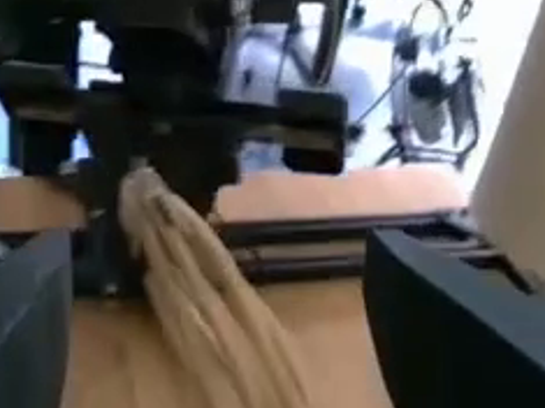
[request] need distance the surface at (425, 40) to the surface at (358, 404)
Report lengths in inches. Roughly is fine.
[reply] 92 in
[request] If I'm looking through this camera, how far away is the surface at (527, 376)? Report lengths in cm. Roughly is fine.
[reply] 7 cm
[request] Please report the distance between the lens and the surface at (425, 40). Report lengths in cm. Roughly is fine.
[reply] 282 cm
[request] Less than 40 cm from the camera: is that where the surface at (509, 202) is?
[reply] Nope
